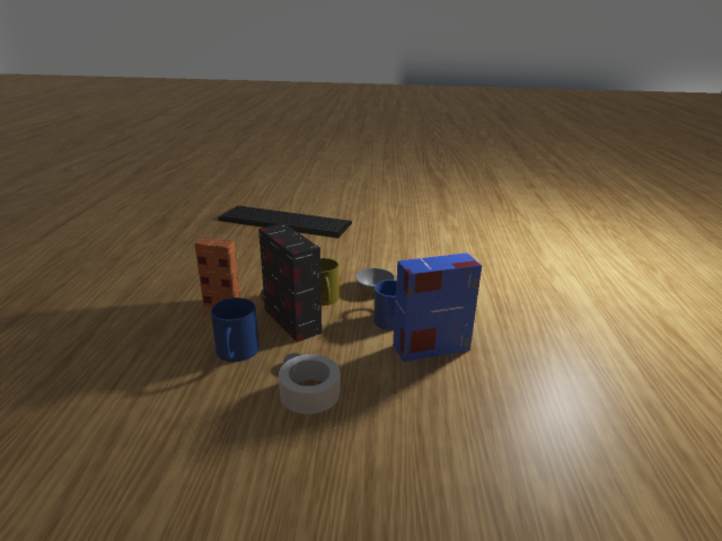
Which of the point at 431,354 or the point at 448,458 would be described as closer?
the point at 448,458

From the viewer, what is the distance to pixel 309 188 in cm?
204.0

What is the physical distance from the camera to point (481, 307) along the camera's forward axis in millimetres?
1234

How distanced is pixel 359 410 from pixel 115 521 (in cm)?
40.6

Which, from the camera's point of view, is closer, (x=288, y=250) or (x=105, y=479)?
(x=105, y=479)

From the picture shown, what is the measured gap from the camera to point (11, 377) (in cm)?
96.9

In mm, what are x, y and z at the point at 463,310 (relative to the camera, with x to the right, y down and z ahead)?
(206, 81, 1018)

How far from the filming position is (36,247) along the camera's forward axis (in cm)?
149.4

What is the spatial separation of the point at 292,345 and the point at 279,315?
3.51 inches

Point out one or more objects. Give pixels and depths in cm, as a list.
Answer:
- box (436, 306): 99.2 cm
- keyboard (289, 218): 169.8 cm

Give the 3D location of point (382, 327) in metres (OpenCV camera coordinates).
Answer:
(0.050, 0.128, 1.138)

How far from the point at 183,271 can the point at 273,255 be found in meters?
0.427

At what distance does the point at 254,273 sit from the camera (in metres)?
1.372

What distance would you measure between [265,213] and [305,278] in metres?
0.762

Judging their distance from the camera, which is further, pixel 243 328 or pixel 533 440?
pixel 243 328

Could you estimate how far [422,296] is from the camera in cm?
97.3

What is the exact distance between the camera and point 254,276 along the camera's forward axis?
135.4 cm

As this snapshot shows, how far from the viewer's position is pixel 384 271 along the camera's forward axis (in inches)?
52.02
